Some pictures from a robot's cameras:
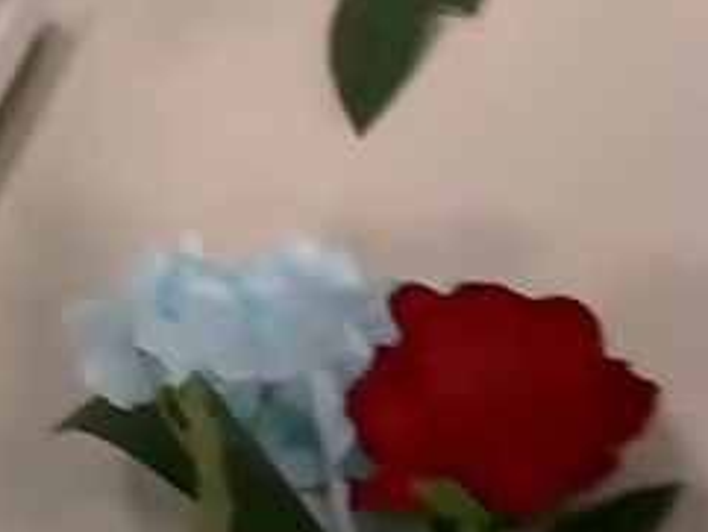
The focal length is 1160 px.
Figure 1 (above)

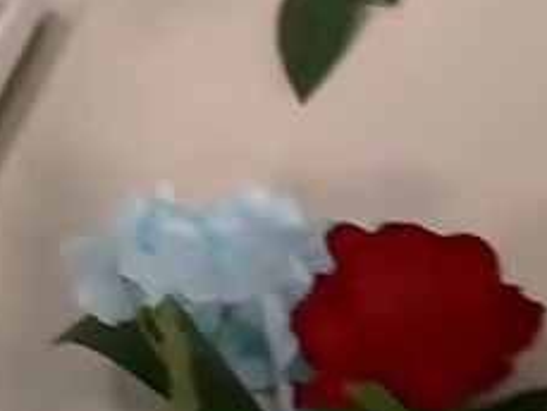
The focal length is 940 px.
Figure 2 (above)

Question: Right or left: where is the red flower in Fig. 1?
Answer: Right.

